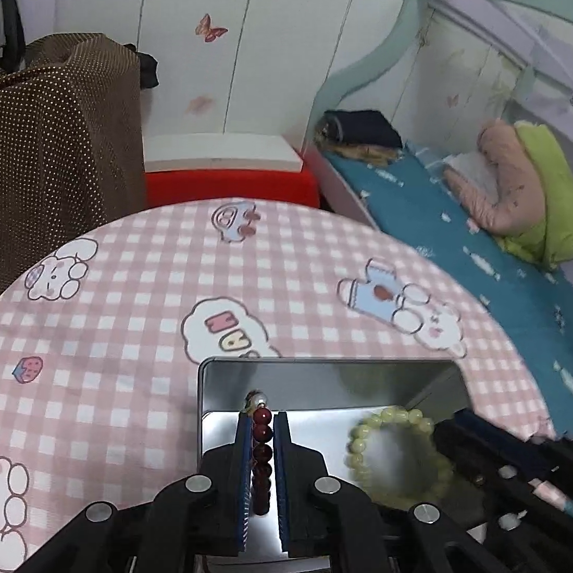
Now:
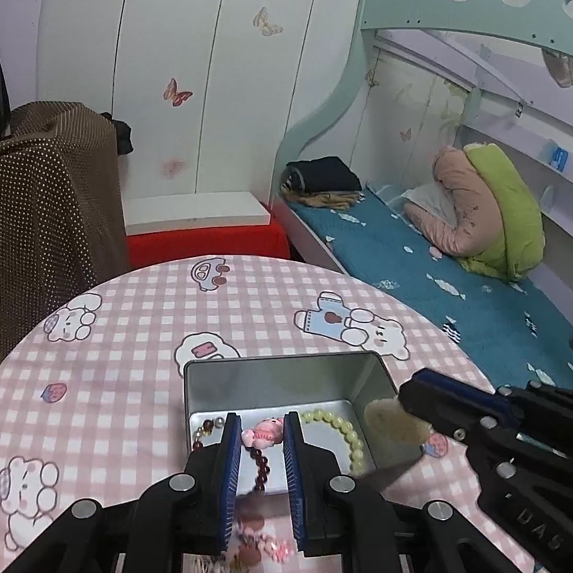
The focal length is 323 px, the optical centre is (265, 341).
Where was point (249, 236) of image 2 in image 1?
[277, 181]
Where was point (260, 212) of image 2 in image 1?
[292, 158]
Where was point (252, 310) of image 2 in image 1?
[286, 273]
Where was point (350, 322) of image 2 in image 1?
[403, 302]
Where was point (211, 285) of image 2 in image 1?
[236, 235]
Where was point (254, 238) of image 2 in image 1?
[283, 184]
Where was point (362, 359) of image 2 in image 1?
[432, 370]
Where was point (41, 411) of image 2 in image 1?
[11, 394]
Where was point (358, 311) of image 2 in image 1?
[412, 288]
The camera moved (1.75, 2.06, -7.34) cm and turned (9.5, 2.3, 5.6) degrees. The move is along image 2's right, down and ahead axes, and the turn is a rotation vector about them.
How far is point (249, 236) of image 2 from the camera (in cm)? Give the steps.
Match in image 1: (277, 181)
Lens distortion: too large to triangulate
Depth by eye ~ 128.2 cm
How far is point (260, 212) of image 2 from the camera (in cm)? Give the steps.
Match in image 1: (292, 158)
Lens distortion: too large to triangulate
Depth by eye ~ 130.0 cm
